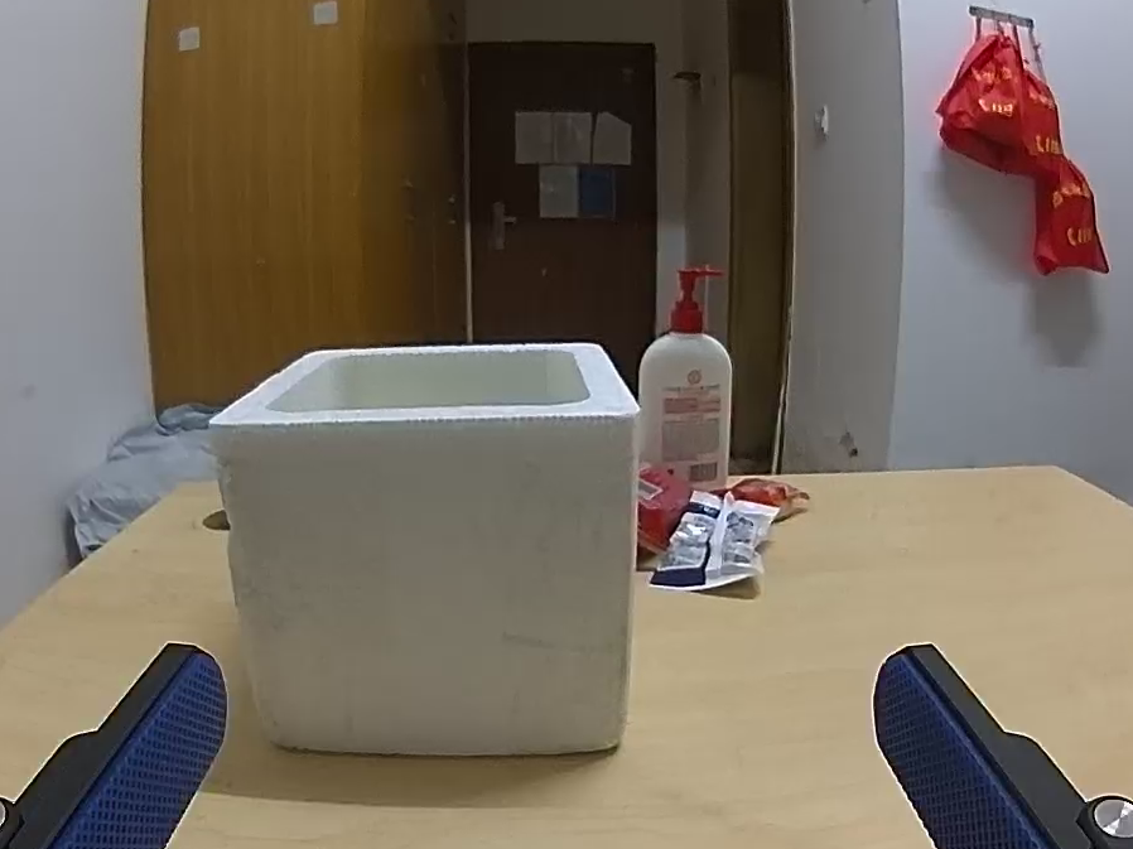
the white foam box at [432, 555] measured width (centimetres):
17.2
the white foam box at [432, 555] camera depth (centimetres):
31.0
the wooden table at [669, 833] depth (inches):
11.2
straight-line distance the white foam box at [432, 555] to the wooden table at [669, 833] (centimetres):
15.1
